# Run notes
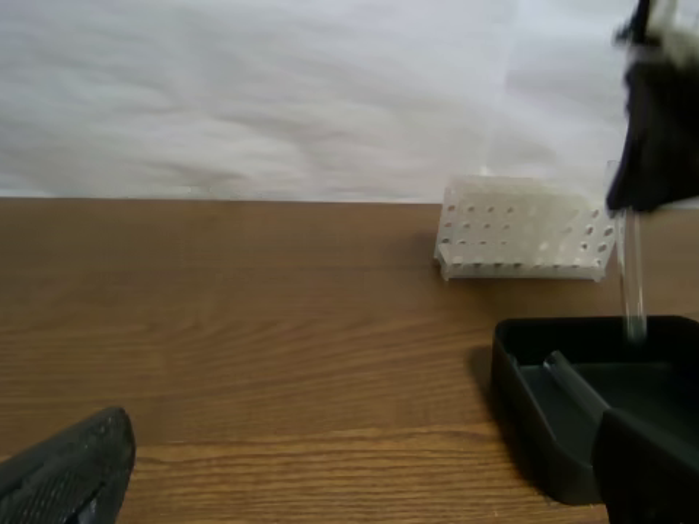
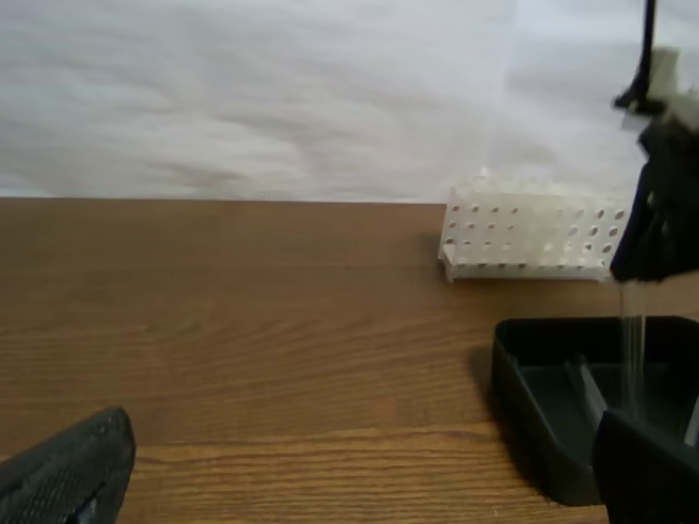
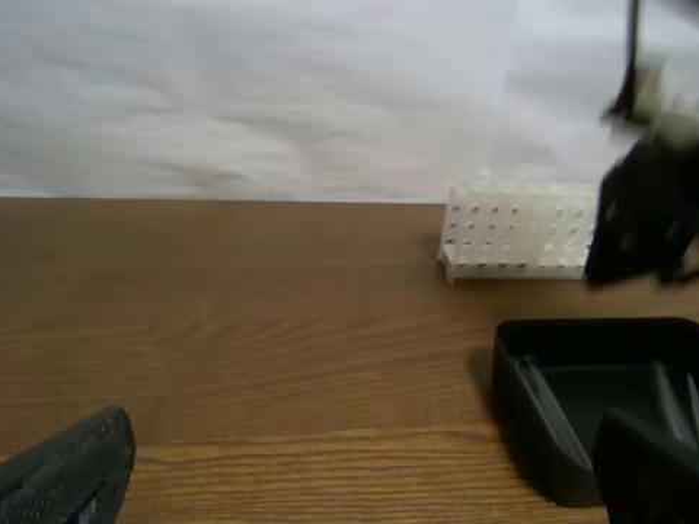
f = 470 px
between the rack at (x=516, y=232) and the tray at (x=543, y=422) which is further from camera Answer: The rack.
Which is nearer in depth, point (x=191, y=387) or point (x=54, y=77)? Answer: Point (x=191, y=387).
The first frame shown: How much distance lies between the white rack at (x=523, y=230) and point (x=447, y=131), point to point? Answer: 19.9 centimetres.
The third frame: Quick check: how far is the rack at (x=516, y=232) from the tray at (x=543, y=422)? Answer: 24.3 centimetres.
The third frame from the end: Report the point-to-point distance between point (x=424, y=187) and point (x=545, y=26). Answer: 24.0 centimetres.
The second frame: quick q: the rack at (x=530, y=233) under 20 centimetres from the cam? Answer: No.
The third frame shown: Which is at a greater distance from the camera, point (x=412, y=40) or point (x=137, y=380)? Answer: Point (x=412, y=40).
